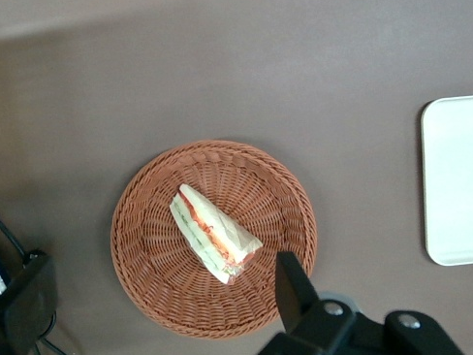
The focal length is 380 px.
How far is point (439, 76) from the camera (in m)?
0.573
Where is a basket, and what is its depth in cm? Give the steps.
Location: (165, 277)
Edges: (152, 318), (272, 157)
Apparent size = √((272 - 152)² + (318 - 157)²) = 201 px
Actual size ≈ 28.9 cm
Distance from the camera = focal length × actual size / apparent size = 380 × 28.9 / 201 = 54.6 cm
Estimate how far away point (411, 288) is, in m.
0.600
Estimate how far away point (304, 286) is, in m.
0.118
